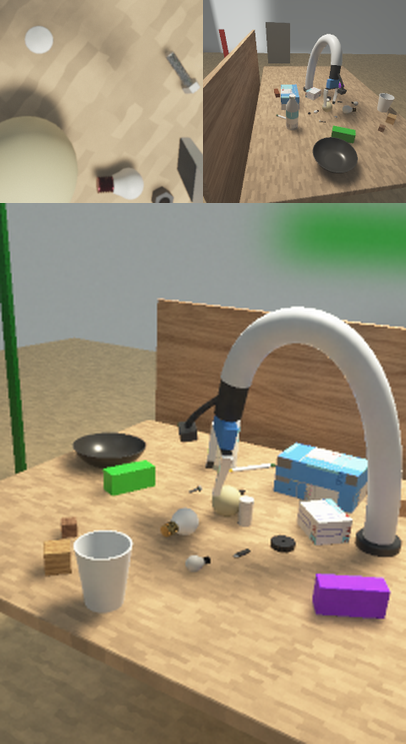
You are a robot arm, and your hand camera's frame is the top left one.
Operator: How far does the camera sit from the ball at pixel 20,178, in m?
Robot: 0.122 m
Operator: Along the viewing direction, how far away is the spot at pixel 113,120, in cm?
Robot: 19.2 cm
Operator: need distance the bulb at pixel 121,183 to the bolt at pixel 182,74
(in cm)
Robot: 9.4 cm
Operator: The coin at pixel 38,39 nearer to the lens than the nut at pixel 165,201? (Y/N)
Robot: Y
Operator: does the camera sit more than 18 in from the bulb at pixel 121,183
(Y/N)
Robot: N
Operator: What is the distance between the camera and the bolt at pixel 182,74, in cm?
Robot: 18.2 cm
